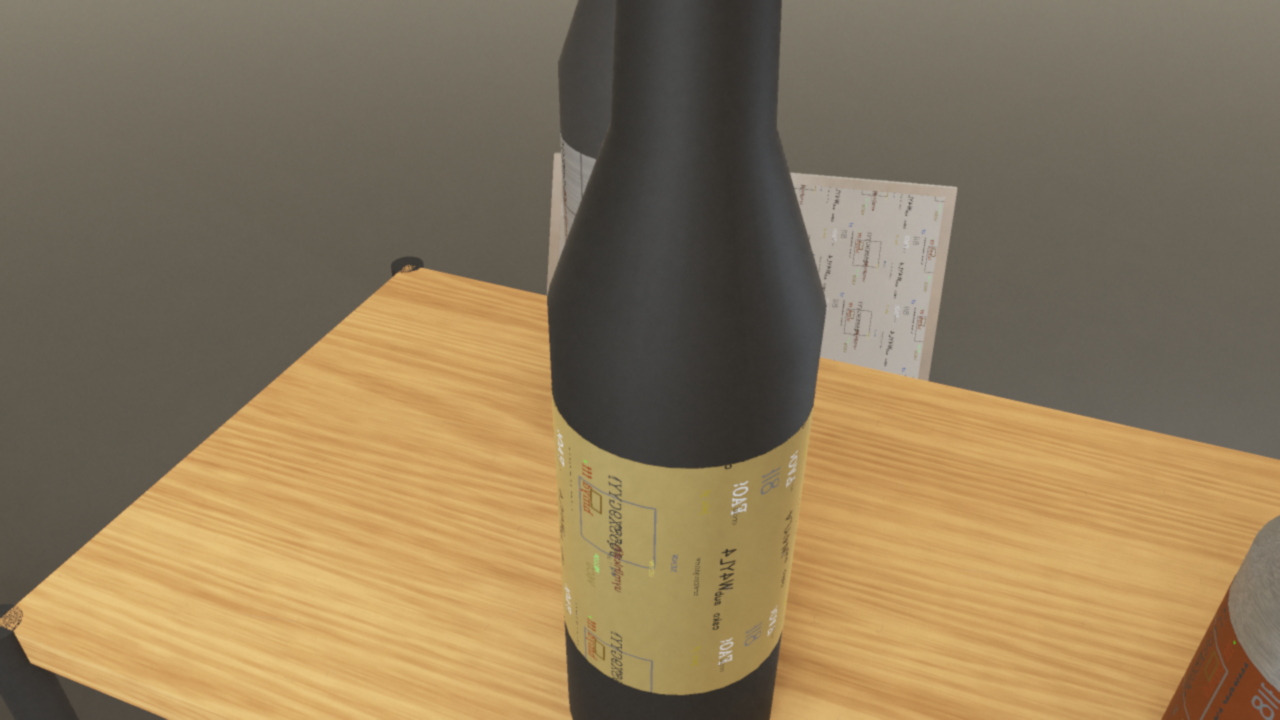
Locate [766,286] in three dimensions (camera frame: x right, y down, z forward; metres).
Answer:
(0.024, -0.014, 0.193)

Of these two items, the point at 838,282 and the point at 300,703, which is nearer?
the point at 300,703

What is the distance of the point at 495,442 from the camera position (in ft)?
1.28

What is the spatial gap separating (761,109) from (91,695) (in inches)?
26.79

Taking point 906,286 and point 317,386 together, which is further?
point 906,286

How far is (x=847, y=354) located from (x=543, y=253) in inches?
16.36

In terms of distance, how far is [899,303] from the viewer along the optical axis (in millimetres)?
865

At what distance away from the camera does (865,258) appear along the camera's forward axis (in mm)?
861

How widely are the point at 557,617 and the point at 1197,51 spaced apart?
1.82 meters

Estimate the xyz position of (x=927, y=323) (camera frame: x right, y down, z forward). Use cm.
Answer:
(24.6, -3.1, 86.5)

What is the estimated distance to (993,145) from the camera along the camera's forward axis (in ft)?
4.62

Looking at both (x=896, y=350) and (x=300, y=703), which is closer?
(x=300, y=703)

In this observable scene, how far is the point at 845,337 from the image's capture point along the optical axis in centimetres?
87.9

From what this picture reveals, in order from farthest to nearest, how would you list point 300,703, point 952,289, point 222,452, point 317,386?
1. point 952,289
2. point 317,386
3. point 222,452
4. point 300,703

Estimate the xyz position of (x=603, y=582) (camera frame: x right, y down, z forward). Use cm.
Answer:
(-0.9, 5.2, 23.6)

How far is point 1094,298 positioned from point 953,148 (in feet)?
1.28

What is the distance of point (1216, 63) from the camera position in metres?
1.69

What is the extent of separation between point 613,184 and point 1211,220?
126.4 centimetres

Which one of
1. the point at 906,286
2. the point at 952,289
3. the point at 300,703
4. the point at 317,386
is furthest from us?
the point at 952,289

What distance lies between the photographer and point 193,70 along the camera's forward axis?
63.83 inches

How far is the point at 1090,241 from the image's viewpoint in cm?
118.8

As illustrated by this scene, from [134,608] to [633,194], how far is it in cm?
23.6

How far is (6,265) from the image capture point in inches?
44.25
